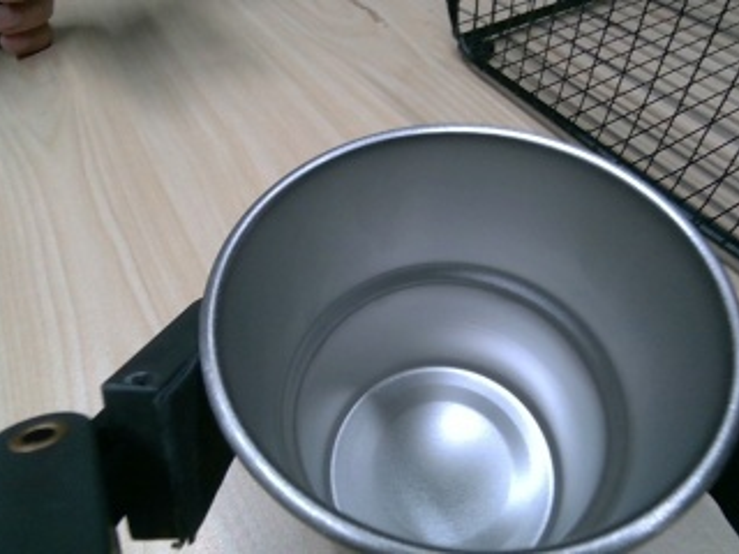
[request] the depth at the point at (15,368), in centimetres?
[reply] 17.1 centimetres.
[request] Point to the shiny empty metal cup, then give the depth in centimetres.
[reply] (465,287), 10.8 centimetres
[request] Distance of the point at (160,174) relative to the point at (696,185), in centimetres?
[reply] 23.2 centimetres.
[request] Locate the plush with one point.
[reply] No plush in view.
